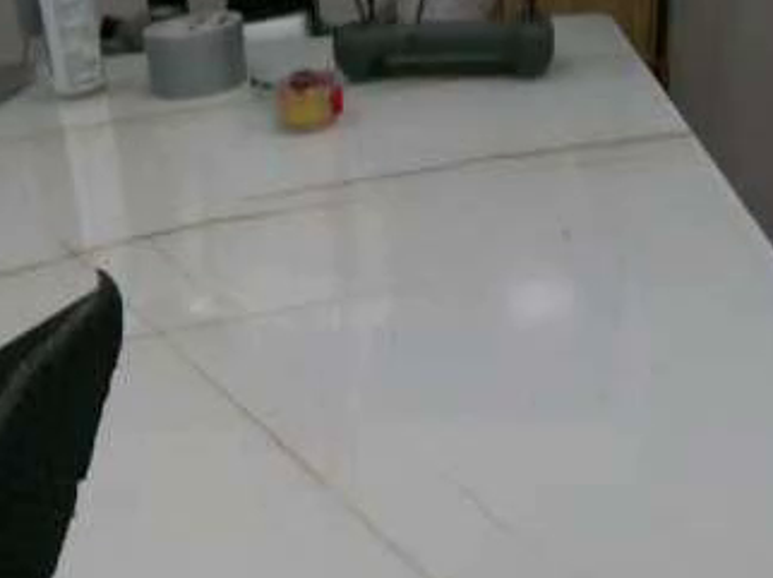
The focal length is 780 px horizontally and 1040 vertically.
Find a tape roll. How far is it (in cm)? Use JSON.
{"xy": [198, 58], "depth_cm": 79.3}
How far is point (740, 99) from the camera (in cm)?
104.2
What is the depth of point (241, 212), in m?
0.552
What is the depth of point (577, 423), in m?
0.332
